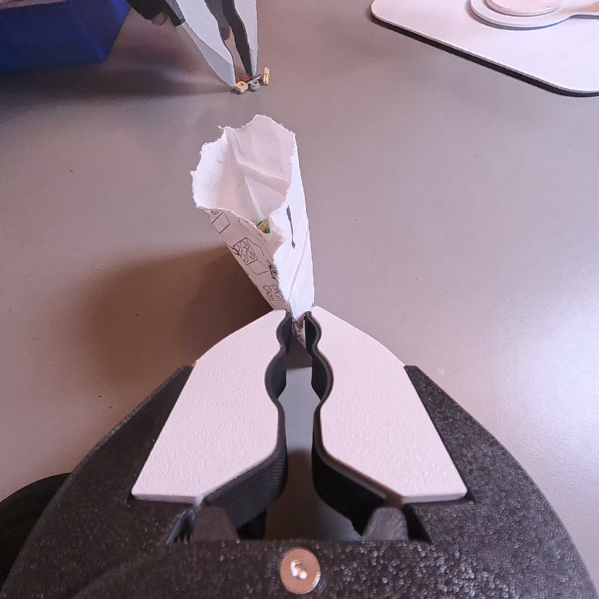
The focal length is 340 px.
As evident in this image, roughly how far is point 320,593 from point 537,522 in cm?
4.1

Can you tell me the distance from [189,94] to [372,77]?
0.155 meters

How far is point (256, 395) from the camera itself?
83mm

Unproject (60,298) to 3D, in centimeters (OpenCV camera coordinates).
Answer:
(-14.5, 0.1, 20.7)

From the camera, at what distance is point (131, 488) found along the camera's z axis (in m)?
0.061

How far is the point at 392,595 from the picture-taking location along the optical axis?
0.141 feet

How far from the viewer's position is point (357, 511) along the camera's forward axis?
6.6 cm

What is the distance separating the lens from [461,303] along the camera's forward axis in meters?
0.179

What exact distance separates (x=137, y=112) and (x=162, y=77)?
52 millimetres

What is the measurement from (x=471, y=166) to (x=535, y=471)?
0.607 ft

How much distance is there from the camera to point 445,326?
0.172m

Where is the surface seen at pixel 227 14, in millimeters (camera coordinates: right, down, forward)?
(-56, -216, 286)

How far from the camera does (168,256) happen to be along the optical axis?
0.217m

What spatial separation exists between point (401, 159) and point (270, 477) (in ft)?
0.757

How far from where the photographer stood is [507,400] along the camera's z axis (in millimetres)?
150

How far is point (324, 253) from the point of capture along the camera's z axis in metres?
0.206

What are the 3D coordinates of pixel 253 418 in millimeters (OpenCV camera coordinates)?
(-11, 28, 77)
